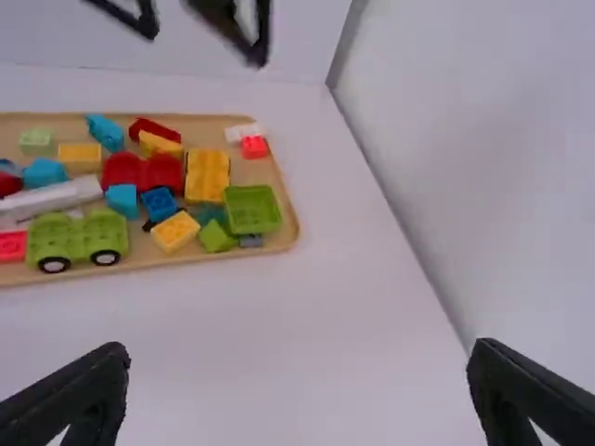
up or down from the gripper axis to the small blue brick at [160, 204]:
down
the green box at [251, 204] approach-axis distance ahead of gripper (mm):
363
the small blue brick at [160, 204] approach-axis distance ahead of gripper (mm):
334
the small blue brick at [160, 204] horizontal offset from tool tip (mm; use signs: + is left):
168
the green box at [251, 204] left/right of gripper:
left
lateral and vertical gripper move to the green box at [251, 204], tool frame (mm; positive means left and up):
(63, -105)
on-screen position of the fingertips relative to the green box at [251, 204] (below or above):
below
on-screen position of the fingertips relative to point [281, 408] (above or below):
above
